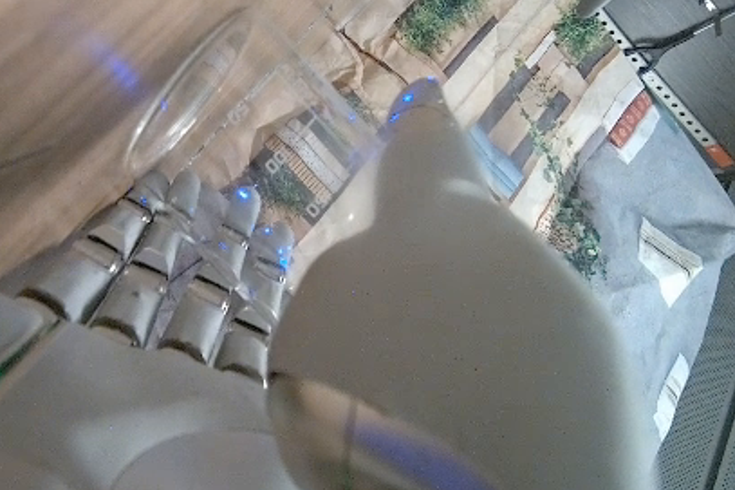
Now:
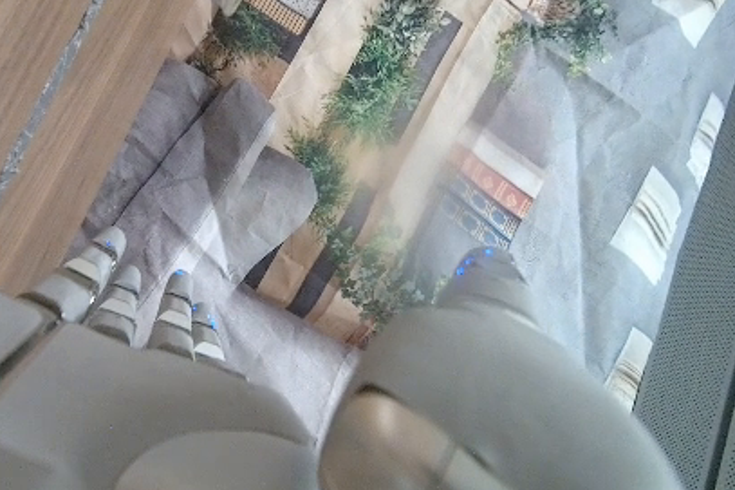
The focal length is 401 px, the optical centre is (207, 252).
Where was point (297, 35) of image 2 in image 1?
[322, 204]
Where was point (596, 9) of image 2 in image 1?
[591, 250]
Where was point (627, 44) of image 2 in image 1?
[613, 289]
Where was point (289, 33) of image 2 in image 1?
[316, 200]
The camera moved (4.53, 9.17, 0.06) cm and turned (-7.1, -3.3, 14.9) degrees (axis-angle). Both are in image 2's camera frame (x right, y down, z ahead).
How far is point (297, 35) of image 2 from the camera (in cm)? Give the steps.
Same point in image 1: (322, 204)
Lens distortion: small, but non-square pixels can throw off triangulation
Depth ~ 55.1 cm
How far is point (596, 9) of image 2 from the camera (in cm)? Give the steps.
Same point in image 1: (591, 250)
Lens distortion: small, but non-square pixels can throw off triangulation
Depth ~ 60.9 cm
